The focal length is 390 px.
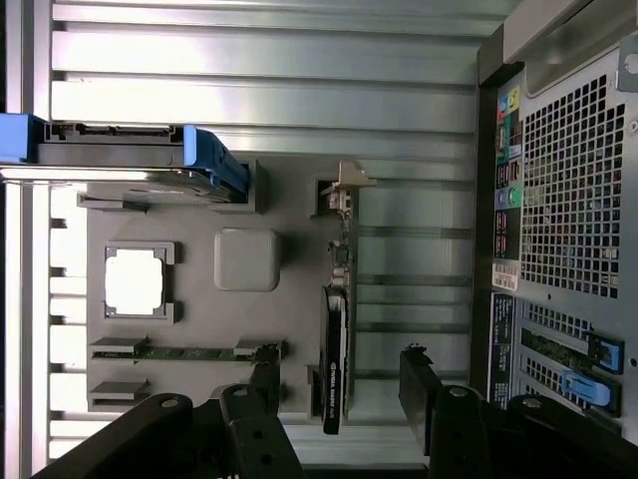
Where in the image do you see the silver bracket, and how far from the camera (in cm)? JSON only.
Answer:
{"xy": [343, 185], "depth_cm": 20.1}

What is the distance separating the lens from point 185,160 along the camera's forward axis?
15.8cm

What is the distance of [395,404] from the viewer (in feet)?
1.078

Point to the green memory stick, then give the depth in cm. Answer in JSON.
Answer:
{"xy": [189, 351], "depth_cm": 30.7}

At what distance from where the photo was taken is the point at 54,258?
1.061 ft

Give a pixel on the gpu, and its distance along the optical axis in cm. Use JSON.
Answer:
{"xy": [335, 360], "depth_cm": 24.5}

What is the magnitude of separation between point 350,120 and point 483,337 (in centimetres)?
20.6

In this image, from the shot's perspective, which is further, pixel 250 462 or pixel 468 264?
pixel 468 264

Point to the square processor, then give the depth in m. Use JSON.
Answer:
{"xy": [134, 280], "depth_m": 0.301}

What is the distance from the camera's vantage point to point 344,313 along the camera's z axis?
243 millimetres

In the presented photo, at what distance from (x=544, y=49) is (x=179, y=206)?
0.281 metres

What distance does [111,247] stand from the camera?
0.995 feet

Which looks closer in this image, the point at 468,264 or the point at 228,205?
the point at 228,205

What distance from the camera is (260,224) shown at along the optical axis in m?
0.317

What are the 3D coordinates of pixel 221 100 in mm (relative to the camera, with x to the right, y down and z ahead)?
(-79, -118, 320)

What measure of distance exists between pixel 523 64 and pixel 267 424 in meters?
0.286

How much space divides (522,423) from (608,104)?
176 mm

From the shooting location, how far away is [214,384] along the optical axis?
0.319 m

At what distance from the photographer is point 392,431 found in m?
0.329

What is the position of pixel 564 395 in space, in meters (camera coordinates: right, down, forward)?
(0.157, 0.096, 0.246)

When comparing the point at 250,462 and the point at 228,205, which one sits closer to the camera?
the point at 250,462
